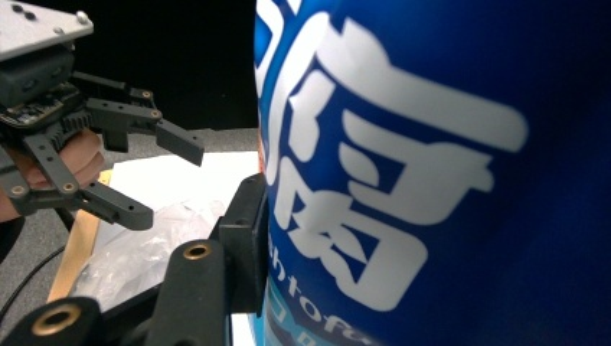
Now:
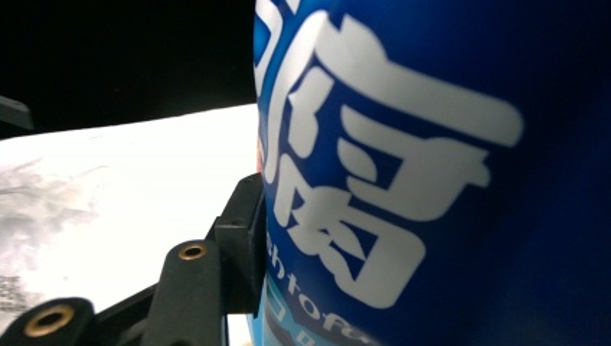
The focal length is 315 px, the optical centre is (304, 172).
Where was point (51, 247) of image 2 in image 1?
hidden
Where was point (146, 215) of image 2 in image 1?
hidden
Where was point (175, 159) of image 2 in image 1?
hidden
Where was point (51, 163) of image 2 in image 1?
[196, 192]
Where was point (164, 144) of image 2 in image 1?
hidden
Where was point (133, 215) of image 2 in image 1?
hidden
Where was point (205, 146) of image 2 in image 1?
hidden
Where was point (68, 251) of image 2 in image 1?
hidden
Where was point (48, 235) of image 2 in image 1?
hidden
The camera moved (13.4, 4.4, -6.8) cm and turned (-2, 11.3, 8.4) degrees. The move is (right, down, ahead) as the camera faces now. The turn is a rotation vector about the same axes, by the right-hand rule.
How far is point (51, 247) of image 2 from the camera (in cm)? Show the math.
Match in image 1: hidden, so can't triangulate
Depth ~ 31.2 cm
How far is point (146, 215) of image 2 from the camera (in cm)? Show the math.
Match in image 1: hidden, so can't triangulate
Depth ~ 35.9 cm
